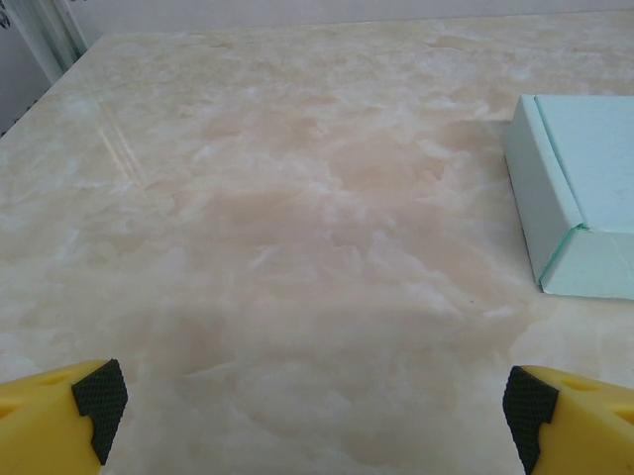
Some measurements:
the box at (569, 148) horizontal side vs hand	right
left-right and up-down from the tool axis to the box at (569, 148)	0.120 m right / 0.031 m up
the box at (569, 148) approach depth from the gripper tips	0.114 m
